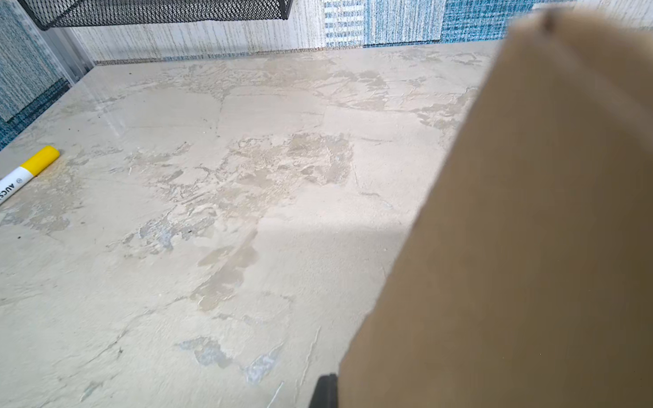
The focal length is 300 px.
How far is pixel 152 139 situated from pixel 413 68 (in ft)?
1.173

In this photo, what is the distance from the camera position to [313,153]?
0.329 meters

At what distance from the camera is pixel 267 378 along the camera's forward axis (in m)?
0.184

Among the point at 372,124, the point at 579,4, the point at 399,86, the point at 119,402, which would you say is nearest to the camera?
the point at 119,402

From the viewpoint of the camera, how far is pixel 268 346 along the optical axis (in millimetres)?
197

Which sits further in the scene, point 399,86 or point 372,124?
point 399,86

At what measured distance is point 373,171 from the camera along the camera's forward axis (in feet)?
0.991

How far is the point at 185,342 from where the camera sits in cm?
20.4

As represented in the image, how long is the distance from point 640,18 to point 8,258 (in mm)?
887

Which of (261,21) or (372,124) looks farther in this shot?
(261,21)

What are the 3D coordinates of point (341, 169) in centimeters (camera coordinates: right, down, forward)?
(1.5, -3.2, 30.7)

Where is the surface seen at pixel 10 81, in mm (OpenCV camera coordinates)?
(-461, -167, 465)

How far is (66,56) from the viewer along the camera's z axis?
53.9cm

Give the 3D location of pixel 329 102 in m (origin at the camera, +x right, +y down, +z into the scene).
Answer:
(0.004, -0.122, 0.394)

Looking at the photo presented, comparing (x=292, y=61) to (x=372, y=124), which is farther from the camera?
(x=292, y=61)

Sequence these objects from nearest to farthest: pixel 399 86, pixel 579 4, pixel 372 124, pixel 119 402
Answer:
1. pixel 119 402
2. pixel 372 124
3. pixel 399 86
4. pixel 579 4

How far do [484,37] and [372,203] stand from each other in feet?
1.401

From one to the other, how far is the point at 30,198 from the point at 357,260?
0.340 m

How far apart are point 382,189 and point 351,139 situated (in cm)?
8.2

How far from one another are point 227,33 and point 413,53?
12.23 inches

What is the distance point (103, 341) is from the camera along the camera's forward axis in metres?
0.211

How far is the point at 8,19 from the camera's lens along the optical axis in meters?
0.469

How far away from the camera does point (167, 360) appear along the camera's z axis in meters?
0.198
